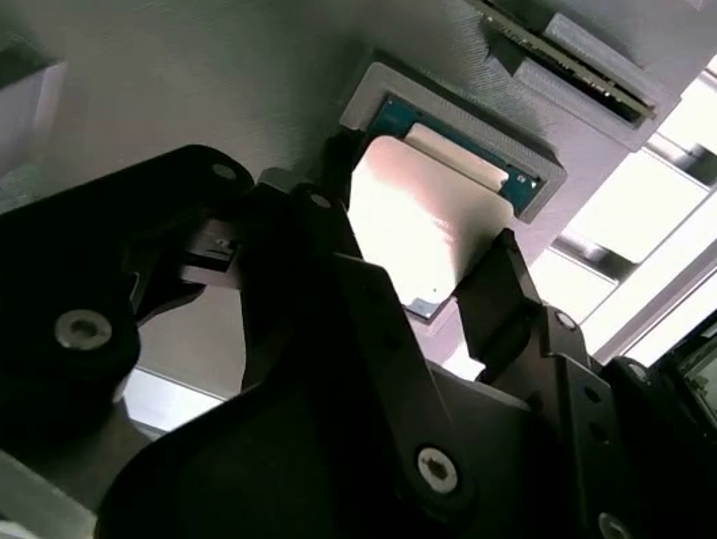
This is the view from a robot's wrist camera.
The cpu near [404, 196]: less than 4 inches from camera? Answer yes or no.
no
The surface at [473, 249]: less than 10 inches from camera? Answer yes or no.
yes
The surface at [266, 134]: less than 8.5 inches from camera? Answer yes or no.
yes
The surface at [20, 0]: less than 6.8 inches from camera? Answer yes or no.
yes
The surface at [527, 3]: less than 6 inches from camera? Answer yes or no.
yes
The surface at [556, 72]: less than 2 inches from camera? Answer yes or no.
no
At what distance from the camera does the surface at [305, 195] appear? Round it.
It's about 4 inches away.
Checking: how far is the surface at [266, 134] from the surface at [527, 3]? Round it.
3 inches
